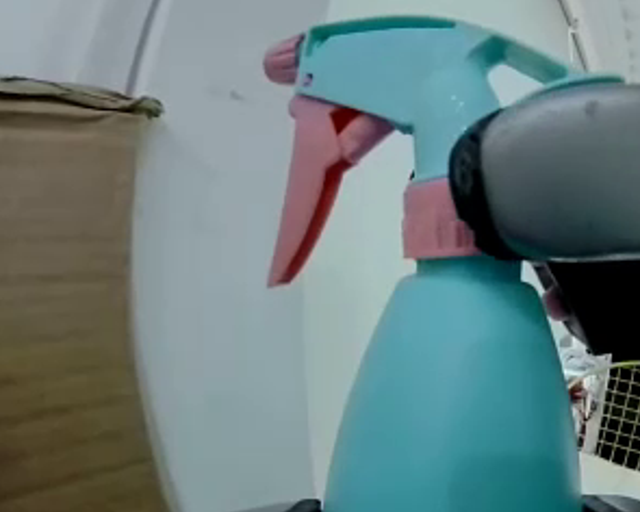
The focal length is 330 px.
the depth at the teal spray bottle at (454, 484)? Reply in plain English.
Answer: The photo places the teal spray bottle at (454, 484) at a depth of 45 mm.
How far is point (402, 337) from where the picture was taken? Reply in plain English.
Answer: The camera is separated from point (402, 337) by 63 mm.
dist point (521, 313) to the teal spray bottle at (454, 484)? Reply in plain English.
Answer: From point (521, 313) to the teal spray bottle at (454, 484) it is 37 mm.
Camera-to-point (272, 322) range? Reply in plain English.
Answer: In this image, the depth of point (272, 322) is roughly 192 mm.
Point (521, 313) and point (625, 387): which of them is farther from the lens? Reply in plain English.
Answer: Measured from the camera, the farther of point (521, 313) and point (625, 387) is point (625, 387).
